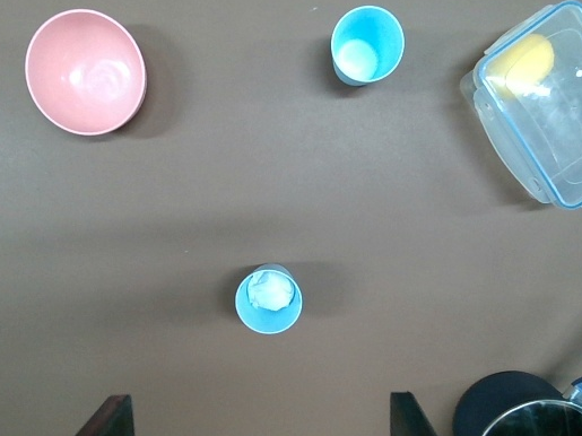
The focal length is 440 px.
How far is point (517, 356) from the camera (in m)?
0.59
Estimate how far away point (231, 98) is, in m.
0.54
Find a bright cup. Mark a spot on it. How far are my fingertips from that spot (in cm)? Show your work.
Where the fingertips would meet: at (263, 399), depth ~ 16.4 cm
Bright cup: at (368, 37), depth ~ 51.0 cm
Ahead = object depth - fingertip depth = 51.0 - 16.4 = 34.6 cm
Right of the fingertips ~ 10.1 cm
Down from the fingertips ~ -29.7 cm
Distance = sqrt(ahead**2 + right**2 + down**2) = sqrt(34.6**2 + 10.1**2 + (-29.7)**2) = 46.7 cm
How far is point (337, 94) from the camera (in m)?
0.53
